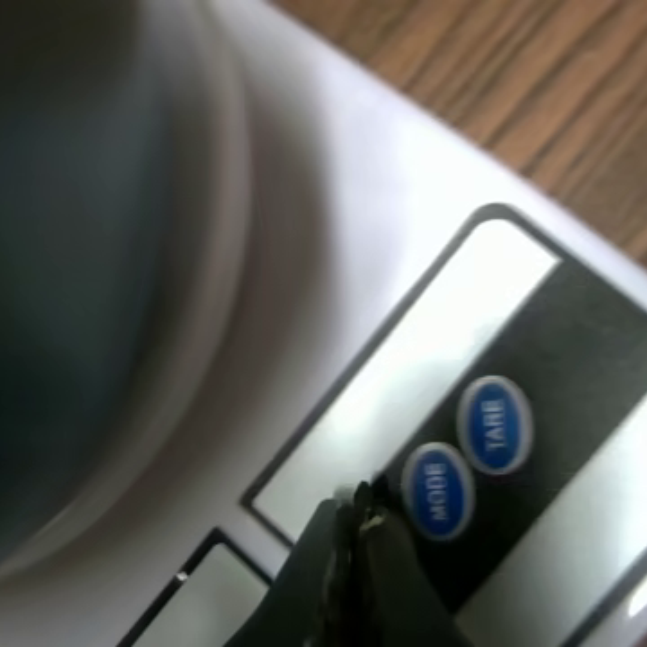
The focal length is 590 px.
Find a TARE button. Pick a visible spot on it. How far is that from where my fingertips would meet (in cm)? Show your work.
Where the fingertips would meet: at (356, 531), depth ≈ 9.5 cm
TARE button: at (496, 432), depth ≈ 9.4 cm
Ahead = object depth − fingertip depth = 9.4 − 9.5 = -0.1 cm
Right of the fingertips ≈ 2.3 cm
Down from the fingertips ≈ -1.6 cm
Straight-line distance = √(ahead² + right² + down²) = √((-0.1)² + 2.3² + (-1.6)²) = 2.8 cm
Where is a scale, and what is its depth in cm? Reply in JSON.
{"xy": [434, 286], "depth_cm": 9.7}
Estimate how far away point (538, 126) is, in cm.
11.6
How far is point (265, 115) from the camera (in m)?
0.106
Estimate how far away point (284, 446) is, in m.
0.100
